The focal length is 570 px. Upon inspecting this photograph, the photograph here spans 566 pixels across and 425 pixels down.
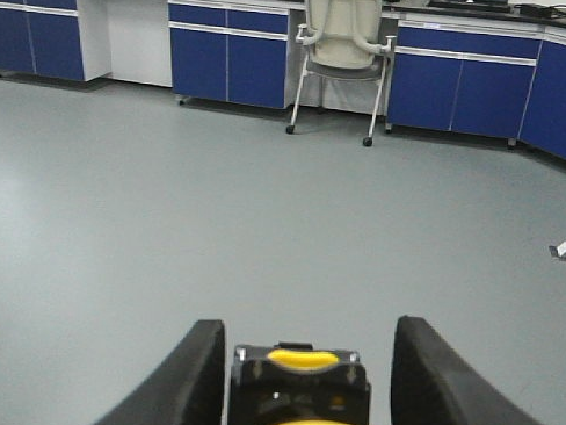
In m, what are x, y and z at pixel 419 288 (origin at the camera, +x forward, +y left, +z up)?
(2.033, -0.488, -0.273)

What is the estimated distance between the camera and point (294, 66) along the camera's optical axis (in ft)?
12.335

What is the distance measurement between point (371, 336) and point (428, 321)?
22.0 cm

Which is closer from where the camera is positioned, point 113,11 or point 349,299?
point 349,299

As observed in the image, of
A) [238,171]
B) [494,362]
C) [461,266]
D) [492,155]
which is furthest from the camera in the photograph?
[492,155]

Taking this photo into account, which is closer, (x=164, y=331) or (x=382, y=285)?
(x=164, y=331)

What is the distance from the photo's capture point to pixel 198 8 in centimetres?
365.5

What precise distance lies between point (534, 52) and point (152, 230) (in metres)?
2.320

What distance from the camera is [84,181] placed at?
2.759m

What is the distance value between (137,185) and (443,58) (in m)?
1.894

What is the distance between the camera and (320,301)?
6.348 feet

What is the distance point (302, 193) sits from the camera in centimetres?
273.6

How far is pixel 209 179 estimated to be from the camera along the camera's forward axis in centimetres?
284.7

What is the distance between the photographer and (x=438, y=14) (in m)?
3.254

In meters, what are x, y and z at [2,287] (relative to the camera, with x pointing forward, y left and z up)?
(1.949, 0.922, -0.248)

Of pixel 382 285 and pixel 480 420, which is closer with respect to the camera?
pixel 480 420

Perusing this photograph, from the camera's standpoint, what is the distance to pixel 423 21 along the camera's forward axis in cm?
329.0

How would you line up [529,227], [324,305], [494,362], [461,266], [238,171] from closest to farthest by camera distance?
[494,362], [324,305], [461,266], [529,227], [238,171]

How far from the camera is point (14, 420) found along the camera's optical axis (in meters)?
1.432

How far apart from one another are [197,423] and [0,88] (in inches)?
181.01

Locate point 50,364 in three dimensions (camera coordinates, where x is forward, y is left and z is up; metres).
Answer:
(1.619, 0.639, -0.418)

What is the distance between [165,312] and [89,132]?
6.206 feet

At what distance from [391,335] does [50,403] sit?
0.978m
